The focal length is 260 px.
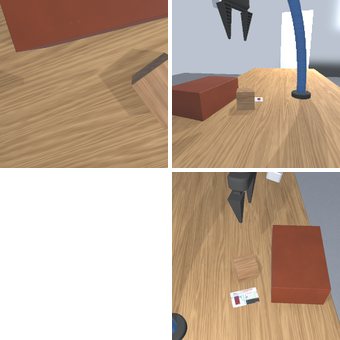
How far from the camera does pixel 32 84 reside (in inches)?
15.43

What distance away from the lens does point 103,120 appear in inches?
15.03

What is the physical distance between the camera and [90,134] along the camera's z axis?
39.0 cm

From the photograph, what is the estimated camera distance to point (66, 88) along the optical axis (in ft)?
1.258
